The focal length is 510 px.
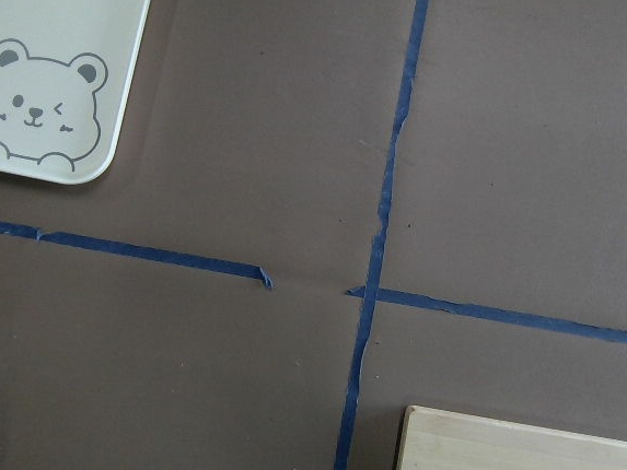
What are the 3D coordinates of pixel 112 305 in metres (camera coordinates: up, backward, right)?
(-0.056, -0.403, -0.160)

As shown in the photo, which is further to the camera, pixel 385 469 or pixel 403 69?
pixel 403 69

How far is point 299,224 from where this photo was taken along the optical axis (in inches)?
15.98

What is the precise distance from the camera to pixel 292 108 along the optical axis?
0.41 metres

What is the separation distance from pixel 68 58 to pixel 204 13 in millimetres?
118

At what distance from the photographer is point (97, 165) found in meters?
0.41

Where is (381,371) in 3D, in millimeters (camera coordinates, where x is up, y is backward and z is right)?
(-106, -395, 53)

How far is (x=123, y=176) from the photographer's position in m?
0.41

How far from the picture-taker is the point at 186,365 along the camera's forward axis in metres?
0.40

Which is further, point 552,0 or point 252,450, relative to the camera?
point 552,0

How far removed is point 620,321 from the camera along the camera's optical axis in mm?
396

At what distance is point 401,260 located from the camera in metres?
0.40

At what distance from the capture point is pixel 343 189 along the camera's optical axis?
408 mm

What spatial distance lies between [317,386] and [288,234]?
122 mm

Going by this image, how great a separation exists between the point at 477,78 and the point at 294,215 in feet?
0.61

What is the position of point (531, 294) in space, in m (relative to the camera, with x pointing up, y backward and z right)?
(-0.047, -0.398, 0.171)

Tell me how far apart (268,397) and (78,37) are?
13.15 inches

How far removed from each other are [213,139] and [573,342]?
32.8 centimetres

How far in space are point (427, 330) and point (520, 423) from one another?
0.10m

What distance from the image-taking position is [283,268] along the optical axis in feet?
1.32
